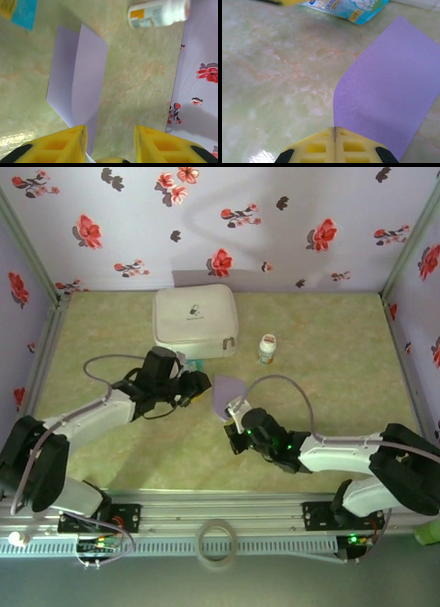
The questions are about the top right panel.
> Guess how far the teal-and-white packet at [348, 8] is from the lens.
around 22.6 centimetres
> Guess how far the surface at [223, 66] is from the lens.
around 22.9 centimetres
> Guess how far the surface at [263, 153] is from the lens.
around 15.3 centimetres
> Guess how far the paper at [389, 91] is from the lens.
around 16.6 centimetres
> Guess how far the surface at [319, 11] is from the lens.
around 26.6 centimetres
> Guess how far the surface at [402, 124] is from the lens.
around 14.6 centimetres
